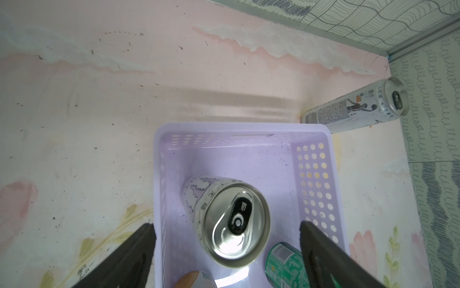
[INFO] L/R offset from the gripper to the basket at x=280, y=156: 10 centimetres to the right
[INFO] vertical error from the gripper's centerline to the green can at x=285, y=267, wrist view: 17 centimetres down
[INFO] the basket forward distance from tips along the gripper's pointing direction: 20 centimetres
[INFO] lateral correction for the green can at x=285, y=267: right
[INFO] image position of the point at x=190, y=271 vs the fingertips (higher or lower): lower
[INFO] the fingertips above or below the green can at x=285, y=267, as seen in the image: above
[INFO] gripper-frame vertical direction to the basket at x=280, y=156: down
